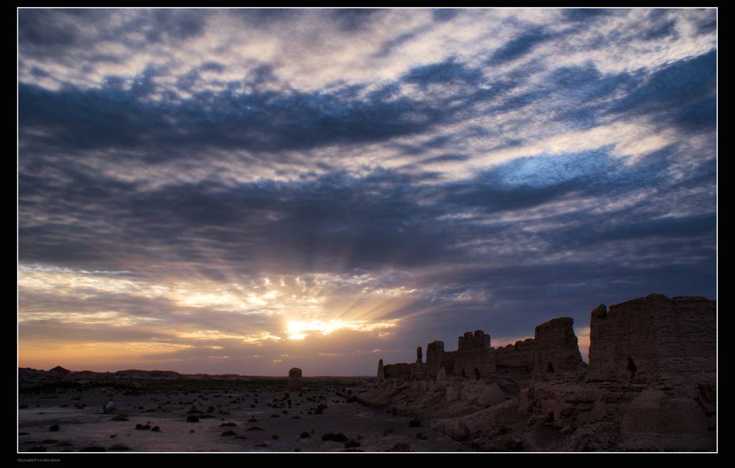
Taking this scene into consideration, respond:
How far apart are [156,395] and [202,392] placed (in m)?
10.2

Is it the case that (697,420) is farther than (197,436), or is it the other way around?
(197,436)

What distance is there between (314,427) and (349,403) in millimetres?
21918

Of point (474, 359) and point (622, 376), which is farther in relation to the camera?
point (474, 359)

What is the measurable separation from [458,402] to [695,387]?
1932 cm

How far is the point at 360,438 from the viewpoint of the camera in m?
25.2

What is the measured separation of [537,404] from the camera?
2041 centimetres

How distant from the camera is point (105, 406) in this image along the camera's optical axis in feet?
130

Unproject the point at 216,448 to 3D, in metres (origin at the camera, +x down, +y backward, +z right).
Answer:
(10.87, -22.84, -7.68)

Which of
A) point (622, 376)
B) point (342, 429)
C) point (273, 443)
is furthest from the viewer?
point (342, 429)

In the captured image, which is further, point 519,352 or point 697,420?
point 519,352

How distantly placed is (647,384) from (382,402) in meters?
33.5

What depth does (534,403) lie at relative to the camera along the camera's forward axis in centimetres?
2072

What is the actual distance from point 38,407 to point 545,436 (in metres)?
46.0

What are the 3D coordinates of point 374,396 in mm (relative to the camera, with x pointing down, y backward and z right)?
(18639, -51656, 784)

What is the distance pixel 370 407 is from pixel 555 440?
98.9ft

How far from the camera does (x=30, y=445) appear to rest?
21312 mm

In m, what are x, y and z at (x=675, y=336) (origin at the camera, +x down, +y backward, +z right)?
(3.22, -14.12, 9.68)

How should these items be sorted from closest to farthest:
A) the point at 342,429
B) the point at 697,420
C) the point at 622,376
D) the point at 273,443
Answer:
the point at 697,420
the point at 622,376
the point at 273,443
the point at 342,429

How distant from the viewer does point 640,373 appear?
14.8 metres

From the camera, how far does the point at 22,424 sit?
2978 cm

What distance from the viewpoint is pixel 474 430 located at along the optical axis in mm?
22391

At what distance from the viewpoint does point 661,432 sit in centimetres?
1315
